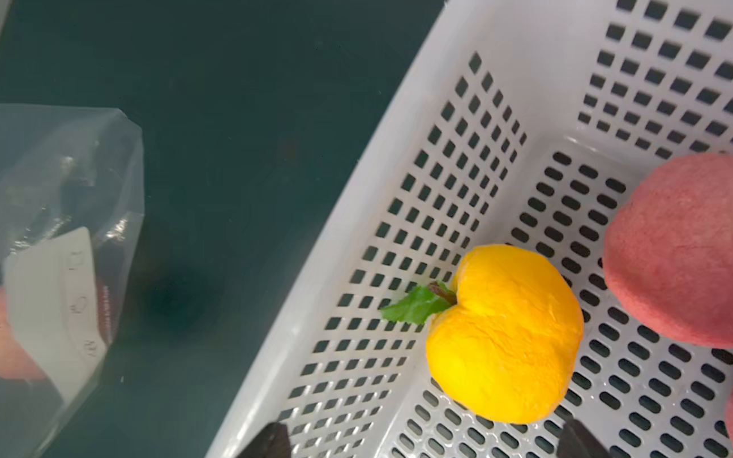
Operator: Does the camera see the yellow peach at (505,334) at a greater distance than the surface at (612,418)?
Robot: no
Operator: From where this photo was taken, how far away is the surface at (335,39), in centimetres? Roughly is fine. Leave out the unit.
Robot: 29
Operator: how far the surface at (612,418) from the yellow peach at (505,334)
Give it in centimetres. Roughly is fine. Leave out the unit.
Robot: 10
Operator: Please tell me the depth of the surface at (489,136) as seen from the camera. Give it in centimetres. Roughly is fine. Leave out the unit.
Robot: 18
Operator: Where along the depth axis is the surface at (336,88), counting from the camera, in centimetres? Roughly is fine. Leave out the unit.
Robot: 29
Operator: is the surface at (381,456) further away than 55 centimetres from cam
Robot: no
